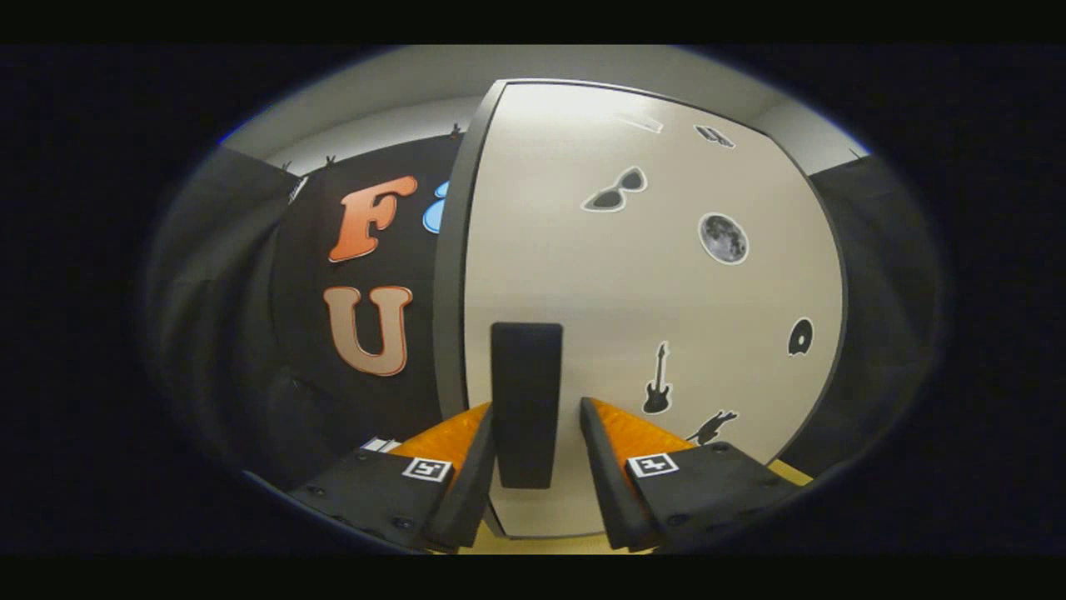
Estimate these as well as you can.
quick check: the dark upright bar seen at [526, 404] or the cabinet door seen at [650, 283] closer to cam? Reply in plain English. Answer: Comparing the dark upright bar seen at [526, 404] and the cabinet door seen at [650, 283], the smaller distance from the camera belongs to the dark upright bar.
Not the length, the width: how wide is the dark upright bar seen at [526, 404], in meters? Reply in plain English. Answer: The estimated width of the dark upright bar seen at [526, 404] is 0.029 meters.
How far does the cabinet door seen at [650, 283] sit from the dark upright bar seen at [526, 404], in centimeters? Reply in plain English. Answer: Taking depth into account, the dark upright bar seen at [526, 404] and the cabinet door seen at [650, 283] are 9.3 centimeters apart.
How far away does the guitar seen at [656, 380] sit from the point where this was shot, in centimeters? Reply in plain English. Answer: The guitar seen at [656, 380] appears at a camera distance of 14.2 centimeters.
